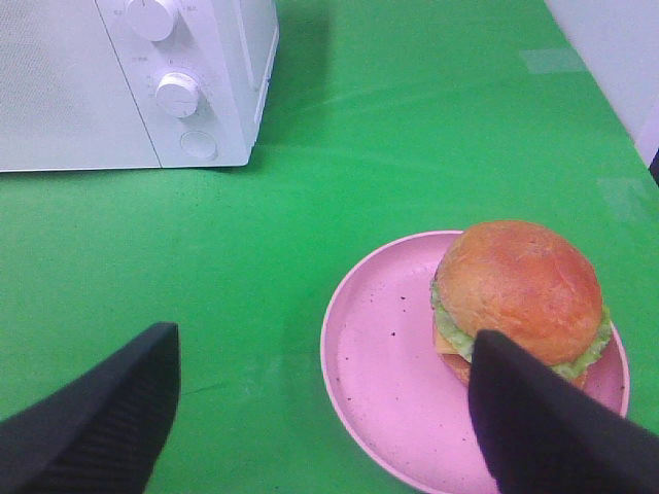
alignment offset from the gripper axis to the pink plate seen at <391, 382> (cm; use signs: + is right and down) ... [4.9, 16.7]
the burger seen at <520, 293> fingertip range (cm) ... 21.3
jaw tips to the pink plate seen at <391, 382> forward along the approach axis (cm) ... 20.9
